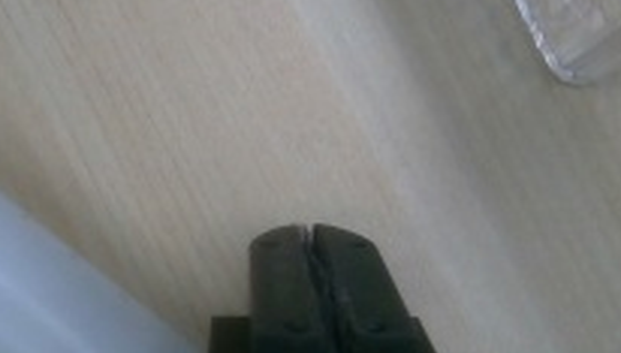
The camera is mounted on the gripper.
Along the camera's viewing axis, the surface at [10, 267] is 4.0 inches out.
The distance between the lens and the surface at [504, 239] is 4.9 inches.
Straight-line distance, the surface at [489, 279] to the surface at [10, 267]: 3.3 inches.
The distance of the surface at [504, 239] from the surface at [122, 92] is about 3.0 inches.
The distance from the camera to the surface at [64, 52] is 4.8 inches.
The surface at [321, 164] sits 4.9 inches from the camera.
